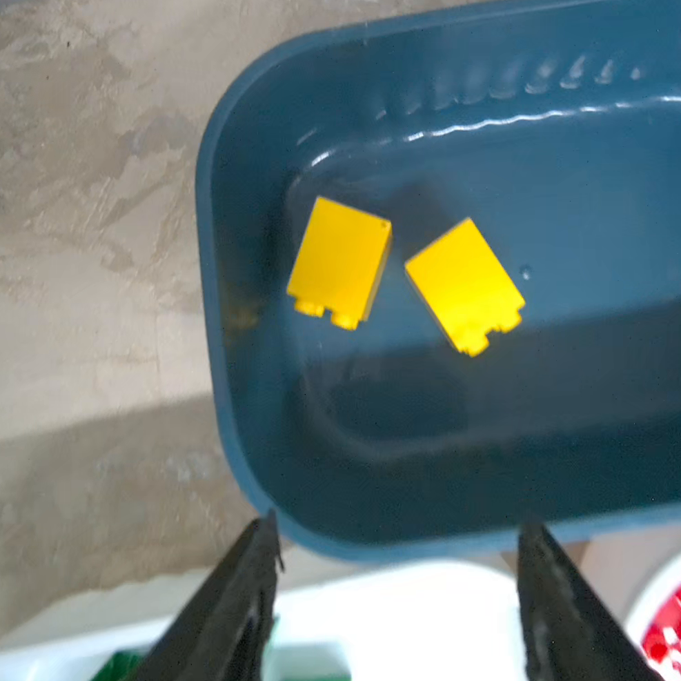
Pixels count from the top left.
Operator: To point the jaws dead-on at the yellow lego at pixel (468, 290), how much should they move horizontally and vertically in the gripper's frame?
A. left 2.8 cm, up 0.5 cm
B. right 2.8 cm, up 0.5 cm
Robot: B. right 2.8 cm, up 0.5 cm
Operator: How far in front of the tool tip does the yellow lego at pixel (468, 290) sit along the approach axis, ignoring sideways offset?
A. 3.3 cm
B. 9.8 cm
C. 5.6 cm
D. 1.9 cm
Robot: B. 9.8 cm
